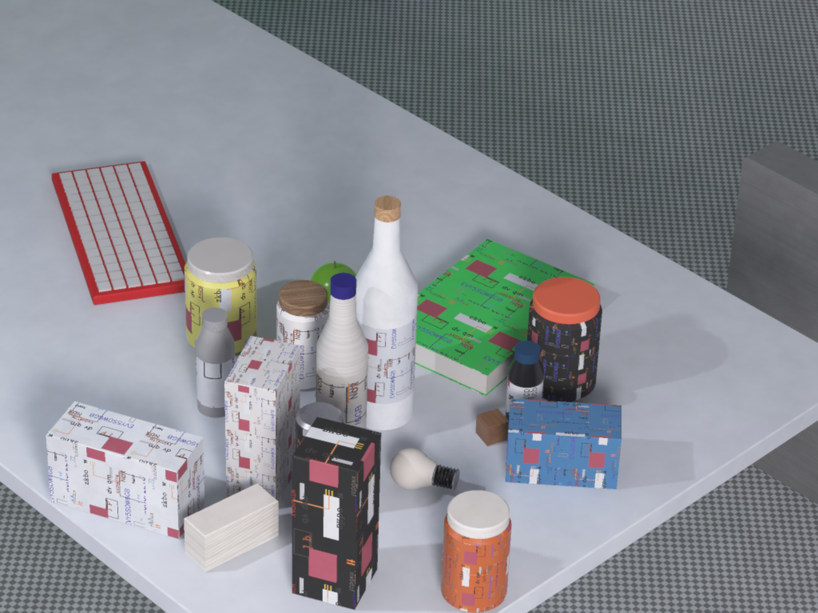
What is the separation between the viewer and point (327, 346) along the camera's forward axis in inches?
115.08

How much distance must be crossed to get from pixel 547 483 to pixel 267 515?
13.48 inches

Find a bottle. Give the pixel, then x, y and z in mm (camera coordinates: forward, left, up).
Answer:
(343, 354), at (2919, 76, -55)

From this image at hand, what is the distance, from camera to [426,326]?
10.372 ft

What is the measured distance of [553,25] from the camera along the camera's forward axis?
18.805 feet

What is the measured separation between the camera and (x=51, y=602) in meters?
4.138

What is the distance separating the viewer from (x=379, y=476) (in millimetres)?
2755

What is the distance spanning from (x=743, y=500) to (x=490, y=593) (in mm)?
1703

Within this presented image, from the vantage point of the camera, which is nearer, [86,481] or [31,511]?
[86,481]

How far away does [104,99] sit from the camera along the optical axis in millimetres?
3640

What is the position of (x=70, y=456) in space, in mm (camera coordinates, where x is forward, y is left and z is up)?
(2863, 381, -169)

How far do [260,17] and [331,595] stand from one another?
3.104 metres

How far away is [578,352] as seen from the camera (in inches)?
119.99

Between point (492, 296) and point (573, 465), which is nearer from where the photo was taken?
point (573, 465)

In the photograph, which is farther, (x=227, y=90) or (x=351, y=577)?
(x=227, y=90)

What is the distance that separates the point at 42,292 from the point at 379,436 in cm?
70.4

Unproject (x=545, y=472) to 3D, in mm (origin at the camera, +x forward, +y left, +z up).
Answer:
(2956, -159, -194)

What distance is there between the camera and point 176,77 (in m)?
3.695
